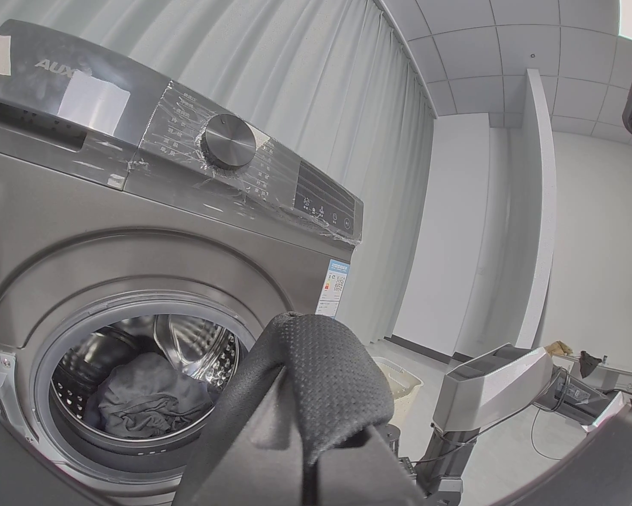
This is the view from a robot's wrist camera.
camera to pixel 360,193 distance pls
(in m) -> around 1.40m
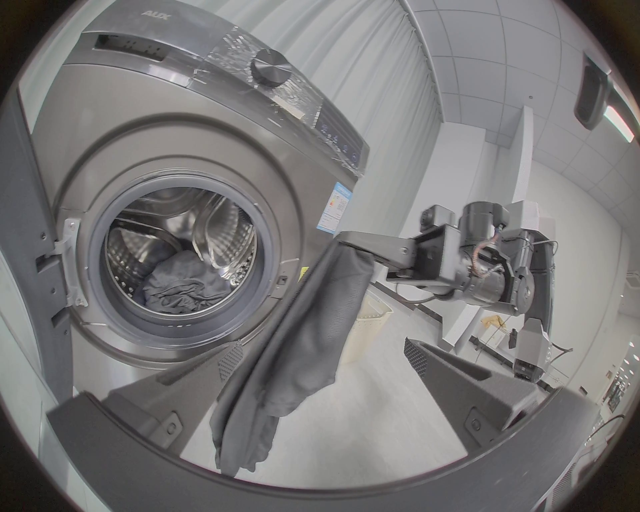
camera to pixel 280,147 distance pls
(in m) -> around 0.24m
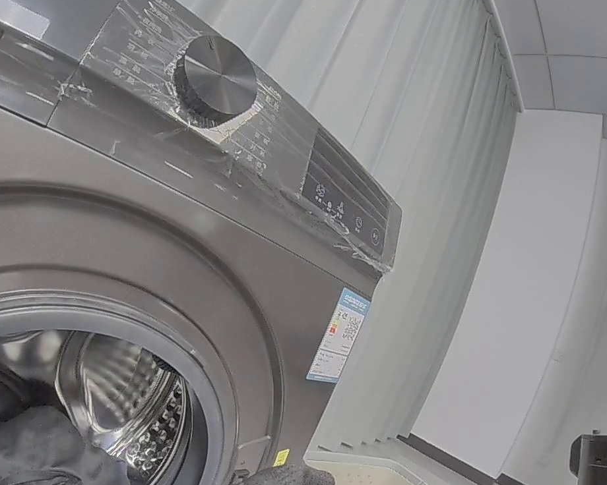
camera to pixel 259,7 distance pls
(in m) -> around 0.88m
